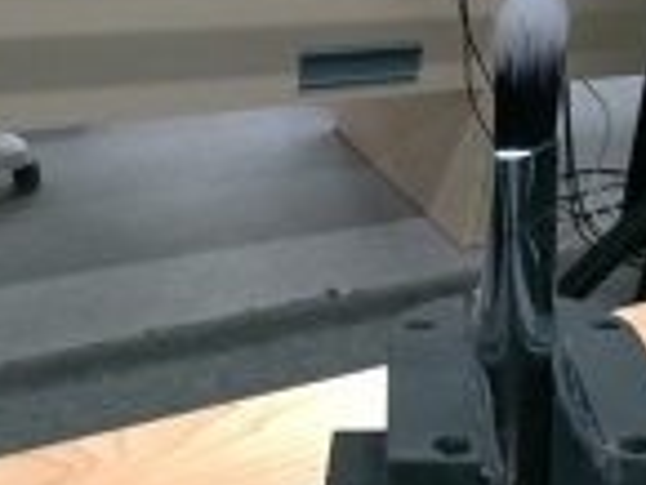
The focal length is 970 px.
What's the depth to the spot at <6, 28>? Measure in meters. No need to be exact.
1.30 meters
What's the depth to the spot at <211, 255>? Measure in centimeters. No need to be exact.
173 centimeters
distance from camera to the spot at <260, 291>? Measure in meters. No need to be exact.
1.64 meters
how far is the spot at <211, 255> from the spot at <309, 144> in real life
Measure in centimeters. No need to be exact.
53 centimeters
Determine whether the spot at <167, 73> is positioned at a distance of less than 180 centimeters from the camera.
yes
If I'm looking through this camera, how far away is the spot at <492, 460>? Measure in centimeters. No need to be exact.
8 centimeters
